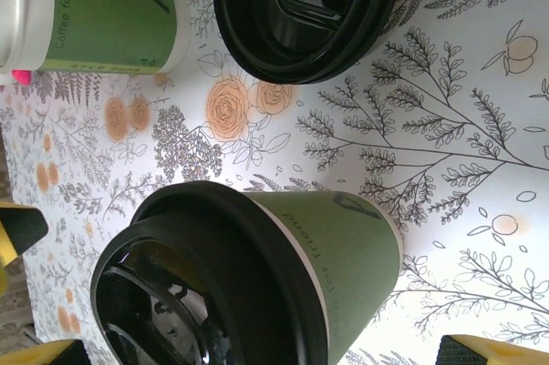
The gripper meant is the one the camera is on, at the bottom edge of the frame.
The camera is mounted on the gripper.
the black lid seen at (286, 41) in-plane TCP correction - 0.014 m to the right, 0.077 m up.
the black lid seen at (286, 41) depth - 0.185 m.
